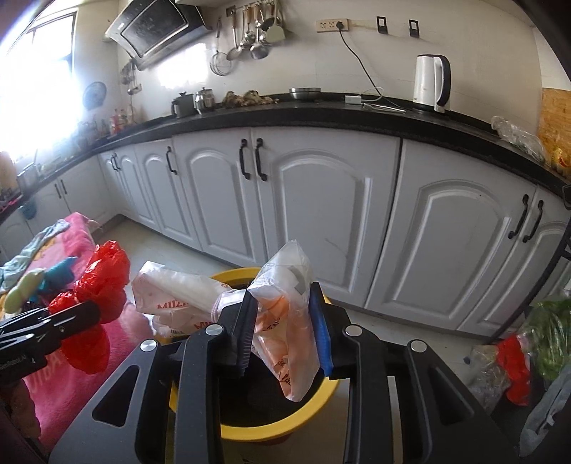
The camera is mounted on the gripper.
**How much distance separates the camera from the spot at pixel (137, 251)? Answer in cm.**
Approx. 126.2 cm

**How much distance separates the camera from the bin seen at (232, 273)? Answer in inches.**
Approx. 14.4 in

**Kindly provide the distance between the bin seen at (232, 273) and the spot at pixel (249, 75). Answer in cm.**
Approx. 113.7 cm

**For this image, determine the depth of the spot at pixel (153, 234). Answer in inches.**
Approx. 54.7 in

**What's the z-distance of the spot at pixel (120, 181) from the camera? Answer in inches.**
Approx. 47.9 in

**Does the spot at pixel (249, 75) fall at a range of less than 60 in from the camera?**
Yep

